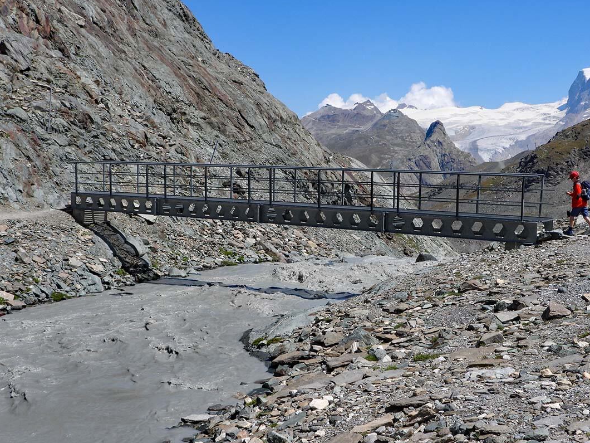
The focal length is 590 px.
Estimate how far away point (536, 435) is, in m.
6.566
